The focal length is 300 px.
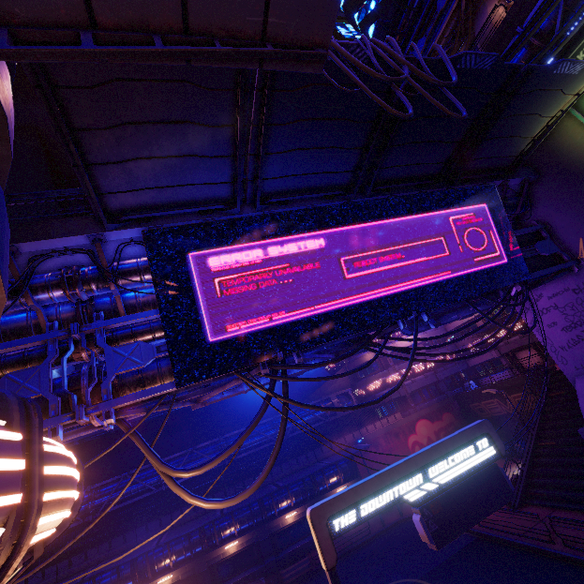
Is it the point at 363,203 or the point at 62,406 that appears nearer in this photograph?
the point at 62,406

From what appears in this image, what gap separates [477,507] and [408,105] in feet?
28.8

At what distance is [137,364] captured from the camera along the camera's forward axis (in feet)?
25.7

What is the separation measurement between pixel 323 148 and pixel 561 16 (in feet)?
43.3

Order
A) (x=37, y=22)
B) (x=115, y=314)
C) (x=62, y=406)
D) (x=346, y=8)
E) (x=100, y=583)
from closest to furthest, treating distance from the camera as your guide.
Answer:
(x=37, y=22), (x=62, y=406), (x=115, y=314), (x=100, y=583), (x=346, y=8)

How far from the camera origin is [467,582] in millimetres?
14391

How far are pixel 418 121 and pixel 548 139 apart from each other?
9.29 m

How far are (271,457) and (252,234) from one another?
6394mm

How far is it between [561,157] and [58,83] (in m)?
18.7

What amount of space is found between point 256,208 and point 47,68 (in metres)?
5.46

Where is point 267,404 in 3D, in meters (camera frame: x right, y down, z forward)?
(-0.71, 3.26, 8.71)

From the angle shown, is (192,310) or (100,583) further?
(100,583)

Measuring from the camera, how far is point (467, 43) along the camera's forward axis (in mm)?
31163

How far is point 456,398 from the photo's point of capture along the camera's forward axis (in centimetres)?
3372

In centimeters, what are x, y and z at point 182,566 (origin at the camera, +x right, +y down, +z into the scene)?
(-825, 2063, 2259)

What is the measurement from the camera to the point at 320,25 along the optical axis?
3.47 metres

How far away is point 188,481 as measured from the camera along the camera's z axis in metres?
27.0

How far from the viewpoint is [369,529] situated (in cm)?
2430

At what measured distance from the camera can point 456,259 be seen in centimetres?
1149

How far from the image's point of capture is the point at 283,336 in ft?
28.9

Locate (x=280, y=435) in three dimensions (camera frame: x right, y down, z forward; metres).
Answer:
(-0.33, 4.09, 8.56)

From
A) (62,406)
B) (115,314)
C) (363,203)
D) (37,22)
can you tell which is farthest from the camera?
(363,203)

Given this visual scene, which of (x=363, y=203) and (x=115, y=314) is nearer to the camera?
(x=115, y=314)
